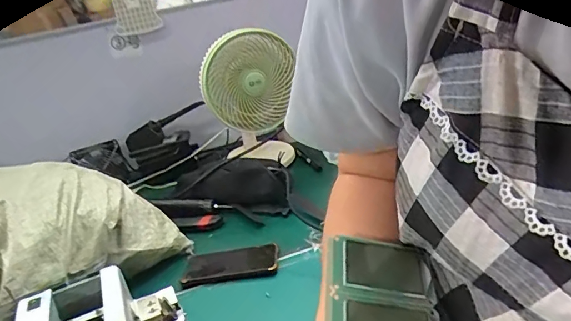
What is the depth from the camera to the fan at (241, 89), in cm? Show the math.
Opposite edges: (247, 27), (247, 158)
Real span across the line of sight: about 31.2 cm
Apparent span = 158 - 27 = 131 px
Focal length: about 440 px
Depth = focal length * real span / apparent span = 440 * 31.2 / 131 = 104.8 cm
